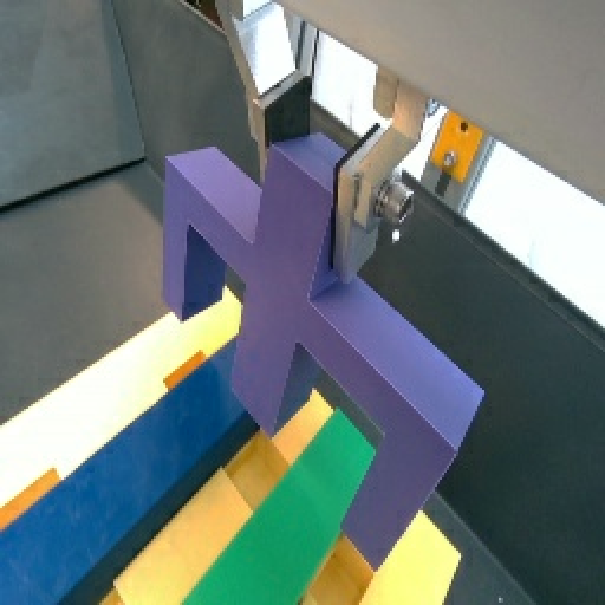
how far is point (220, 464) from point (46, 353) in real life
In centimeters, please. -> 18.2
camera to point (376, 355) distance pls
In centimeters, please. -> 13.0
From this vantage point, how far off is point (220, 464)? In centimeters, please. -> 22.6
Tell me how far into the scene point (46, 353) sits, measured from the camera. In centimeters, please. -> 30.2
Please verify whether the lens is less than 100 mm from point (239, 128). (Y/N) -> N
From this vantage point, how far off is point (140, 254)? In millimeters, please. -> 383
